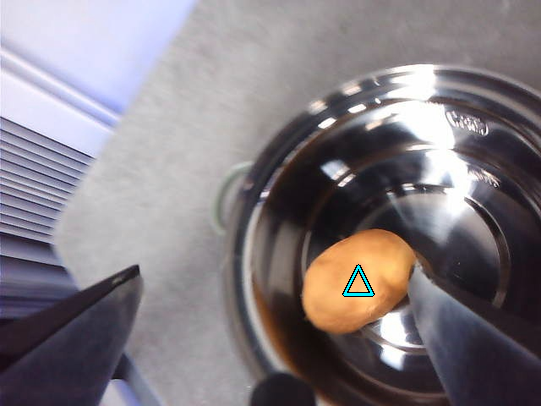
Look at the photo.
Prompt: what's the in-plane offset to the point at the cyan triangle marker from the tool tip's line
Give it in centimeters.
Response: 5.5 cm to the right; 7.0 cm down

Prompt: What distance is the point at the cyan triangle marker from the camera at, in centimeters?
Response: approximately 25.7 cm

